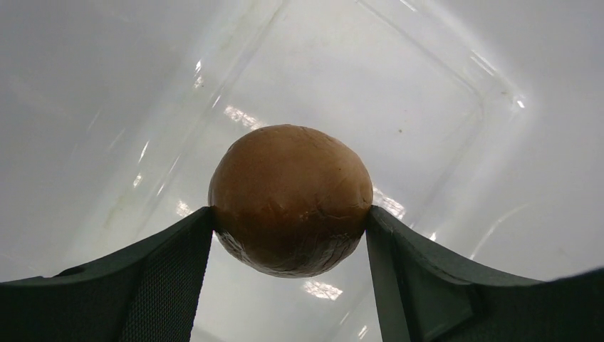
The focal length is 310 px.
In reality, the brown ball is 0.07 m wide.
Relative to the camera, the brown ball sits at a depth of 0.12 m.
